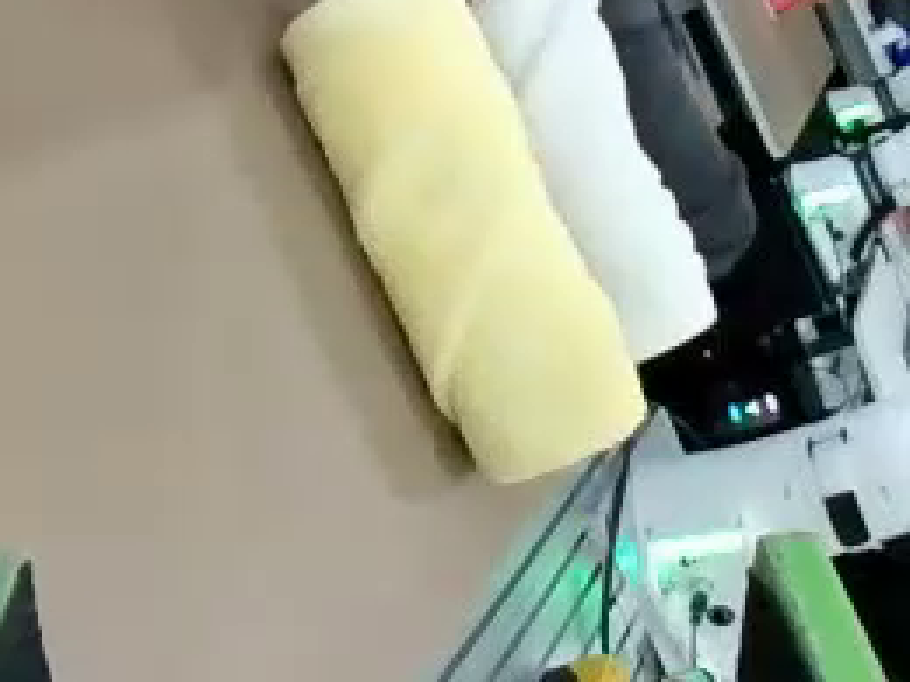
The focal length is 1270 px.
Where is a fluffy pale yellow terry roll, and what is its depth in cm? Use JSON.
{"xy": [404, 92], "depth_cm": 48.9}
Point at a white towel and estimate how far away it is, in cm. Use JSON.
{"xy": [544, 33], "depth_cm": 63.3}
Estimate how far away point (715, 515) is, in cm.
98.2
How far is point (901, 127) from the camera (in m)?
2.006
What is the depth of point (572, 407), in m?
0.490
